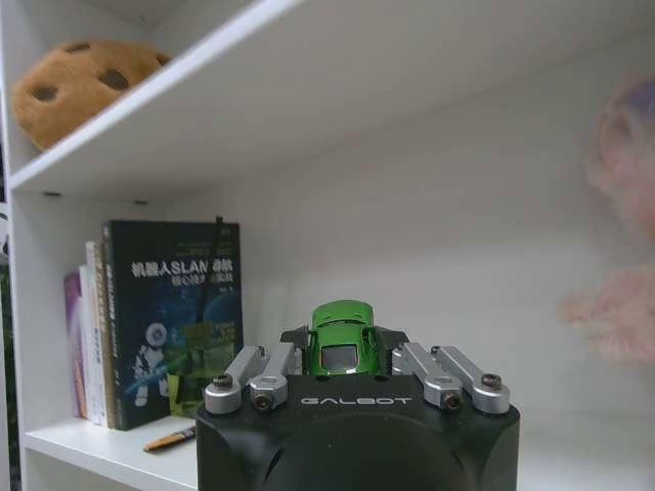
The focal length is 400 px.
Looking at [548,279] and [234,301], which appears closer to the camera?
[548,279]

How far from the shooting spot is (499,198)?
42.0 centimetres

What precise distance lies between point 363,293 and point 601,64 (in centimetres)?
34.2

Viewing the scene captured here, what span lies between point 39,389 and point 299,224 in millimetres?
457

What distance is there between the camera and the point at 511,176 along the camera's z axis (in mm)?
413

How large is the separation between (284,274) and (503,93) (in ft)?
1.224

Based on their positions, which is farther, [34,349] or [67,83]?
[34,349]

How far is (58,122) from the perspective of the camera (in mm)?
510

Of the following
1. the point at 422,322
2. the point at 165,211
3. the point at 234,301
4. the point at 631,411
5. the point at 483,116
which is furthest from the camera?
the point at 165,211

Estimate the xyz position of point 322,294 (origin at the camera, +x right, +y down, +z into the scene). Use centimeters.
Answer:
(0.0, 6.4, 55.8)

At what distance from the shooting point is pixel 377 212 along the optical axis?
510 millimetres

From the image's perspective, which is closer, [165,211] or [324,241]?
[324,241]

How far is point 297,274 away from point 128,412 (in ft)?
0.942

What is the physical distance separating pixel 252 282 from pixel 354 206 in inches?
8.99

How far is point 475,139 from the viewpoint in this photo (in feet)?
1.426

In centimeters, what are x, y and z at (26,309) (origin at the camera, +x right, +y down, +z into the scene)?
(-43.8, 9.1, 58.6)

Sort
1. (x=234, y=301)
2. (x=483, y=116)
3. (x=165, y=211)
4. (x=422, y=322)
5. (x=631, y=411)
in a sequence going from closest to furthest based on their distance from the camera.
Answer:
(x=631, y=411), (x=483, y=116), (x=422, y=322), (x=234, y=301), (x=165, y=211)

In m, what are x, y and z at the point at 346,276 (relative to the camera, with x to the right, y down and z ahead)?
(0.032, 0.038, 0.543)

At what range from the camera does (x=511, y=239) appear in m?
0.415

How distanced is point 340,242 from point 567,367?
29.5 cm

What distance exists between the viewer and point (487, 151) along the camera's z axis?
426 millimetres

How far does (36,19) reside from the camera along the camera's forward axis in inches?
23.88

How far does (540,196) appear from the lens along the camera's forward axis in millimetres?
395
